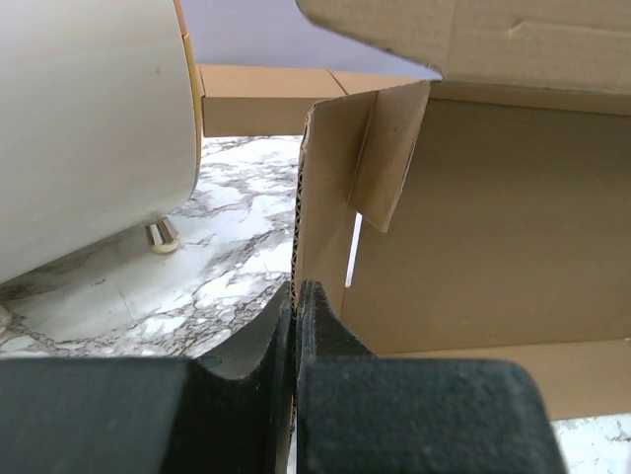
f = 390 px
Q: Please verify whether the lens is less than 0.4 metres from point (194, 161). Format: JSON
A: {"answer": true}
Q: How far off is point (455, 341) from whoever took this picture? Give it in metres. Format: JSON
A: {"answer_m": 0.275}
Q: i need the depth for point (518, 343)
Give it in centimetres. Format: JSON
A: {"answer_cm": 28.8}
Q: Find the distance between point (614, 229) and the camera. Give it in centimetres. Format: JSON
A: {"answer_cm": 24.0}
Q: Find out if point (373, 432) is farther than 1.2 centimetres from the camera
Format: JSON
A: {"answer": true}
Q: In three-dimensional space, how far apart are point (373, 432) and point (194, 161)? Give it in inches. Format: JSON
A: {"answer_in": 9.6}
